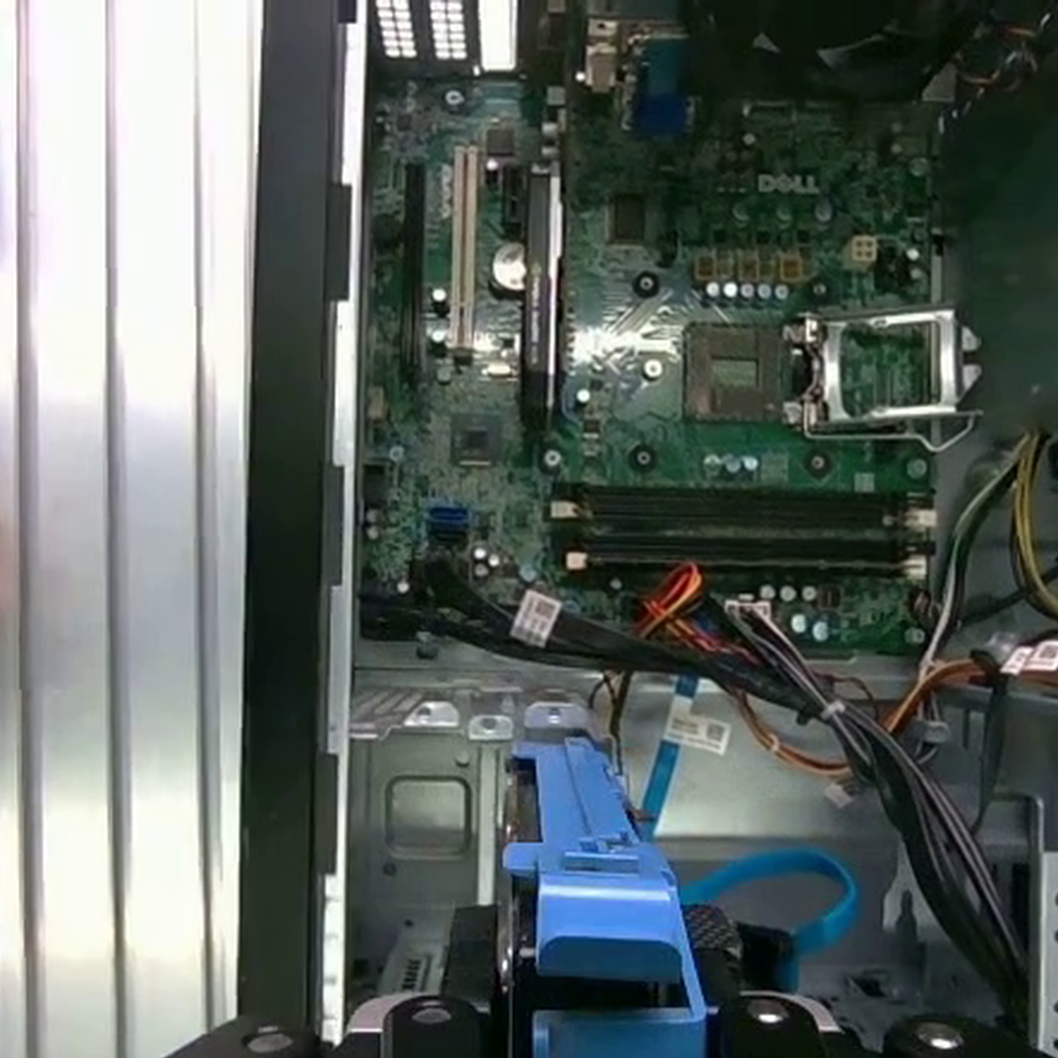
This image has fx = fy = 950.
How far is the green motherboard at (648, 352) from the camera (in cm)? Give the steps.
Physical size ~ 20.2 cm
Edge pixels: (633, 602), (662, 136)
Apparent size = sqrt((662 - 633)**2 + (602 - 136)**2) = 467 px
Distance from the camera = focal length * physical size / apparent size = 950 * 20.2 / 467 = 41.1 cm
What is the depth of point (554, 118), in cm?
35.1
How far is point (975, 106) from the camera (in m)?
0.39
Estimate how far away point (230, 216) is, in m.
0.42
